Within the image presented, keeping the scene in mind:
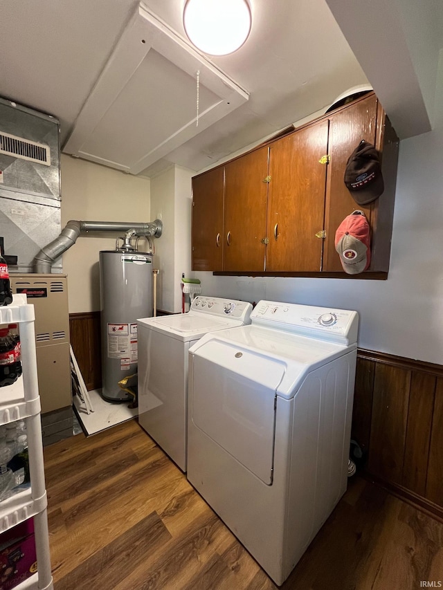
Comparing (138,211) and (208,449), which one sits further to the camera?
(138,211)

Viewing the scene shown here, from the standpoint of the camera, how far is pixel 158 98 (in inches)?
63.1

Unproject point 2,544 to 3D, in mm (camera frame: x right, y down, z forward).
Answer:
(-784, 892, 858)

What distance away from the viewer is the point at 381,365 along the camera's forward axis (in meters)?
1.47

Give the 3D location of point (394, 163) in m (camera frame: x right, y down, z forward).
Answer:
(0.95, -0.72, 1.32)

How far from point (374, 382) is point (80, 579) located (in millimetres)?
1781

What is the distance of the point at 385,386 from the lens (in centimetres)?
146

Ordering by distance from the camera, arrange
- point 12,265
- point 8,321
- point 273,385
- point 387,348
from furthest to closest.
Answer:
point 12,265, point 387,348, point 273,385, point 8,321

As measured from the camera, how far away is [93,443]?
1.89m

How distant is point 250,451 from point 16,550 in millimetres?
926

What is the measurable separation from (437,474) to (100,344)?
298cm

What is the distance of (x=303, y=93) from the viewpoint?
155cm

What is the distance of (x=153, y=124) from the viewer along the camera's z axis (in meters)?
1.89

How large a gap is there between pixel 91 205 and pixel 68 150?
0.52 meters

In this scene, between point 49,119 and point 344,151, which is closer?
point 344,151

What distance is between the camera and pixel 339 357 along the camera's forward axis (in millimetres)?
1244

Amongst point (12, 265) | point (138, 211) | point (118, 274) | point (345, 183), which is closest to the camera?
point (345, 183)

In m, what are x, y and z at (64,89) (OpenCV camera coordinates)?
(-1.04, -1.36, 1.59)

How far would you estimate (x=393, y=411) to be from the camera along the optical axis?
1442 mm

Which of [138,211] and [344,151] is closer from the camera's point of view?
[344,151]

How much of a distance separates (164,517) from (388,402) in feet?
4.78

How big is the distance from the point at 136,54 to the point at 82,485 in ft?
8.31

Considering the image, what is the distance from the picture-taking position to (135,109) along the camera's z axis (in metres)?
1.72
